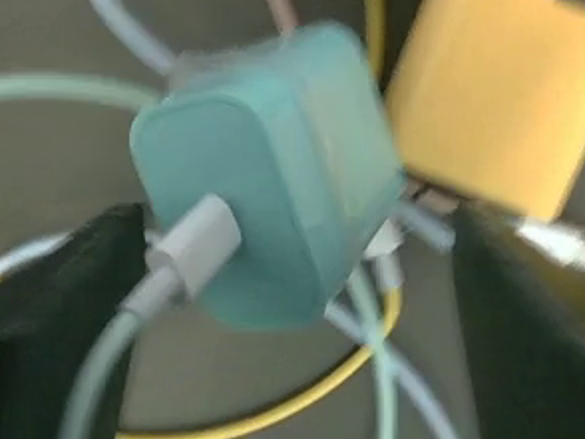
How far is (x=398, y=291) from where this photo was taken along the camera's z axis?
0.186 m

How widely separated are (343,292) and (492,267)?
0.070m

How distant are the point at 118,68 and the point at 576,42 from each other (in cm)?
10.1

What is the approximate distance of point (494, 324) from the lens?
120mm

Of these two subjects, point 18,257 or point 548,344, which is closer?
point 548,344

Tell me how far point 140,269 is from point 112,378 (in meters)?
0.028

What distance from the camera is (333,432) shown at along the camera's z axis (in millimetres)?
193

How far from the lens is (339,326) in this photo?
18.9cm

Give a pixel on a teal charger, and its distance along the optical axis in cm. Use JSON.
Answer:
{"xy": [271, 171], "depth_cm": 12.2}

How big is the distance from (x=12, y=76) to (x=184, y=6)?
44mm

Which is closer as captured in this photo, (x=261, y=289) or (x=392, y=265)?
(x=261, y=289)

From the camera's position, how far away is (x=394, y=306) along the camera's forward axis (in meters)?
0.185

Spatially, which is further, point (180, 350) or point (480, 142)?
point (180, 350)

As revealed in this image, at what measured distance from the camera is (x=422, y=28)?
152mm

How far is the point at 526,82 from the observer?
150mm

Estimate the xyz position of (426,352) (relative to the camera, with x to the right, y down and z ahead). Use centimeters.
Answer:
(3.2, 3.1, 18.9)

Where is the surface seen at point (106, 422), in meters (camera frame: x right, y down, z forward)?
(-0.029, 0.032, 0.127)

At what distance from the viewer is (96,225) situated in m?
0.132
